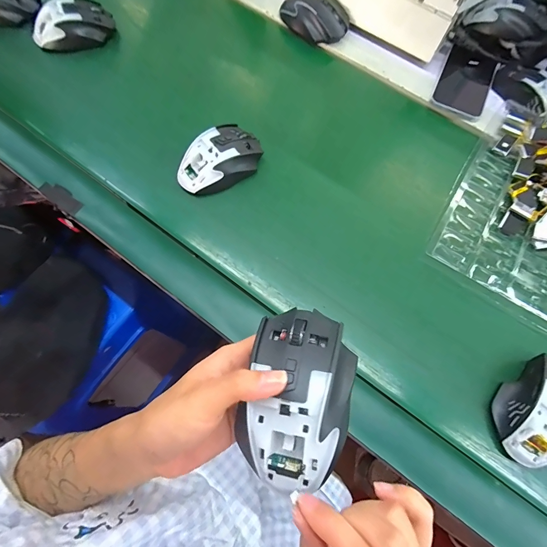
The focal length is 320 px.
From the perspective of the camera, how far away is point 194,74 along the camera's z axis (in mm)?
695

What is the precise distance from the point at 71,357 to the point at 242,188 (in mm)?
480

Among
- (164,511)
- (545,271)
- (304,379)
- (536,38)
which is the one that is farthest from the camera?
(536,38)

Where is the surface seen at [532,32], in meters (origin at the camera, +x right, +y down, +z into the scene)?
(0.398, -0.371, 0.486)

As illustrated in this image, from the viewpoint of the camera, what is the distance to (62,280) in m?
0.517

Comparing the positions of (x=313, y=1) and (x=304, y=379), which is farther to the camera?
(x=313, y=1)

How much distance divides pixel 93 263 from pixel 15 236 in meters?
0.130

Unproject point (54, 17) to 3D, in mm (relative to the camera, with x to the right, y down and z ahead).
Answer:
(-324, -379, 468)

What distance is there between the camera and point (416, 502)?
0.597 ft

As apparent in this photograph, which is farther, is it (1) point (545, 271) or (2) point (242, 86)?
(2) point (242, 86)

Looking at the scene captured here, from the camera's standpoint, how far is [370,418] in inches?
13.17

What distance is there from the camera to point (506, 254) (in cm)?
39.7

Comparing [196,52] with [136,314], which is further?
[196,52]

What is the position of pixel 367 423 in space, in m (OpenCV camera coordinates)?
(0.099, 0.158, 0.335)

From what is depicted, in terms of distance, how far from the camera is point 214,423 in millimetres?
192

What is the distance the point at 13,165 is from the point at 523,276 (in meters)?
0.662

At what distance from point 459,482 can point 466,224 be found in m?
0.295

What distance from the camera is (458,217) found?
41.5 cm

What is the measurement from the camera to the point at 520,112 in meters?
0.470

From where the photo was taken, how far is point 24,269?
0.544 meters

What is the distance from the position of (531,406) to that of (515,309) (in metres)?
0.125

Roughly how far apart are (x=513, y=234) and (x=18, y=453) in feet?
1.974

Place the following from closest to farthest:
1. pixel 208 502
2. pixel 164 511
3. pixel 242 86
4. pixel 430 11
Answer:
1. pixel 164 511
2. pixel 208 502
3. pixel 430 11
4. pixel 242 86
